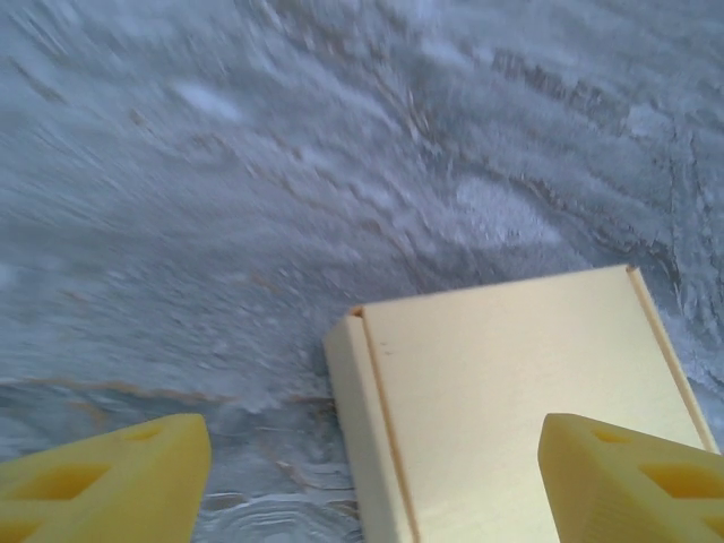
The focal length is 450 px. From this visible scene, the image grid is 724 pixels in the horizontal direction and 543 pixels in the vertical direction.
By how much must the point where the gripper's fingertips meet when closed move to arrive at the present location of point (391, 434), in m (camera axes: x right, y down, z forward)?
(0.007, 0.018, 0.052)

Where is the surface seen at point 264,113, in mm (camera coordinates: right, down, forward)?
(-52, -79, 221)

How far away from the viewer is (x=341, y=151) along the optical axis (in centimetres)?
23.0

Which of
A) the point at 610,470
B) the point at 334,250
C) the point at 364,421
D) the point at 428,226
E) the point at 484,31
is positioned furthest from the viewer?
the point at 484,31

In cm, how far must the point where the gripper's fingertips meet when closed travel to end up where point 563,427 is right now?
3.7

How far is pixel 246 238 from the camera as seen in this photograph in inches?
7.71

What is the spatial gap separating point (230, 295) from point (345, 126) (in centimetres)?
11.1

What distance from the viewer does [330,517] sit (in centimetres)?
16.9

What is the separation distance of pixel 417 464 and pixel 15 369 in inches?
5.54

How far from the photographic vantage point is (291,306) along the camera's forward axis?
0.631 ft

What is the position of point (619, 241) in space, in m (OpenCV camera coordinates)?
(0.160, -0.019, 0.280)

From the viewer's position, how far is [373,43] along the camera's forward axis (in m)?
0.27

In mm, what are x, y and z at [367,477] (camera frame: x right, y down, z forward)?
(0, 74, 159)

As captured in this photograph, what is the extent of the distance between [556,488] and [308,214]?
0.16m

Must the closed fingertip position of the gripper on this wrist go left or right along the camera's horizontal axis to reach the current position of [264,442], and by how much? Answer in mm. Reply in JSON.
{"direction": "left", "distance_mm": 41}

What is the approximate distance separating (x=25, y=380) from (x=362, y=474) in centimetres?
12.2

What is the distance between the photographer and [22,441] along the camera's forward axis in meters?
0.14

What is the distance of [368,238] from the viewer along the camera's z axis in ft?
0.71

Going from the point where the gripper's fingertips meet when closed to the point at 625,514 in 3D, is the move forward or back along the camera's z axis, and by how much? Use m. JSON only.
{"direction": "back", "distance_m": 0.029}

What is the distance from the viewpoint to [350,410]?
6.62 inches

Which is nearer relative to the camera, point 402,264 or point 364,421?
point 364,421

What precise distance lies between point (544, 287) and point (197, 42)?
206mm

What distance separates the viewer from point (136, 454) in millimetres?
72

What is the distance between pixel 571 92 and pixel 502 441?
0.27 metres

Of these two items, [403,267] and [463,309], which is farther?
[403,267]

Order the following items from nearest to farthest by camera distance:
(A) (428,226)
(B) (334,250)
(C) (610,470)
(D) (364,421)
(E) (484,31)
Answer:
(C) (610,470)
(D) (364,421)
(B) (334,250)
(A) (428,226)
(E) (484,31)

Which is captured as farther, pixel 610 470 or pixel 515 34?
pixel 515 34
